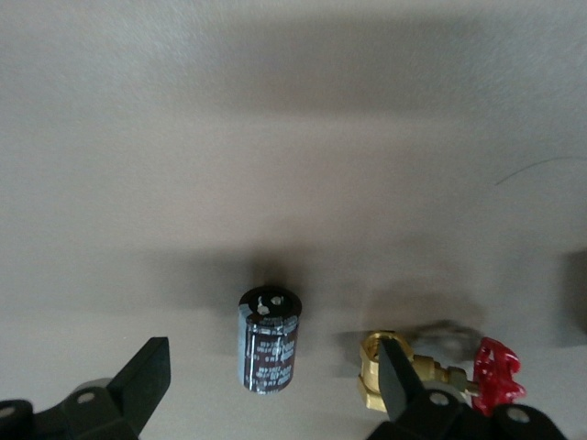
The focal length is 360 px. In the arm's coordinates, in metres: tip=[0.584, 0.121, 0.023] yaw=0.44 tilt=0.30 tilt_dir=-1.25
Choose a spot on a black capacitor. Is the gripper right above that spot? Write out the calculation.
Black capacitor: at (270, 340)
Where the gripper would land: (274, 355)
Offset right in the picture ≈ -0.002 m
Offset up in the picture ≈ 0.008 m
Picture right, in the arm's axes = (cos(yaw), sin(yaw)) = (cos(0.44), sin(0.44)) = (0.905, 0.426)
Picture up, in the arm's axes = (-sin(yaw), cos(yaw)) = (-0.426, 0.905)
Move = offset right × picture right + offset up × picture up = -0.002 × (0.905, 0.426) + 0.008 × (-0.426, 0.905) = (-0.005, 0.006) m
New position = tip + move = (0.584, 0.121) + (-0.005, 0.006) = (0.579, 0.127) m
Distance to move = √((-0.005)² + 0.006²) = 0.008 m
Lined up (within 0.02 m)? 0.008 < 0.02, so yes
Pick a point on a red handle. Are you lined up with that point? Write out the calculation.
Red handle: at (496, 374)
Where the gripper would land: (274, 355)
Offset right in the picture ≈ 0.101 m
Offset up in the picture ≈ -0.006 m
Picture right, in the arm's axes = (cos(yaw), sin(yaw)) = (cos(0.44), sin(0.44)) = (0.905, 0.426)
Picture up, in the arm's axes = (-sin(yaw), cos(yaw)) = (-0.426, 0.905)
Move = offset right × picture right + offset up × picture up = 0.101 × (0.905, 0.426) + (-0.006) × (-0.426, 0.905) = (0.094, 0.038) m
New position = tip + move = (0.584, 0.121) + (0.094, 0.038) = (0.678, 0.159) m
Distance to move = √(0.094² + 0.038²) = 0.101 m
Lined up (within 0.02 m)? 0.101 ≥ 0.02, so no
